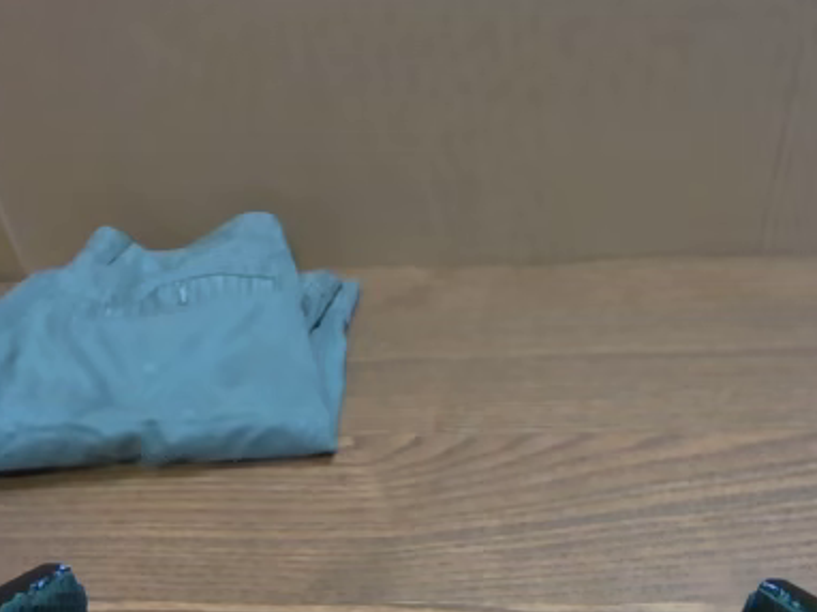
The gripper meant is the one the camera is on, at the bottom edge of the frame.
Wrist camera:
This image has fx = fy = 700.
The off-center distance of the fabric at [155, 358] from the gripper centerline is 16.5 centimeters left.
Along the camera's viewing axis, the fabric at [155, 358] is 43.7 centimeters out.
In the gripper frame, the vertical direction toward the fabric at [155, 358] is down.
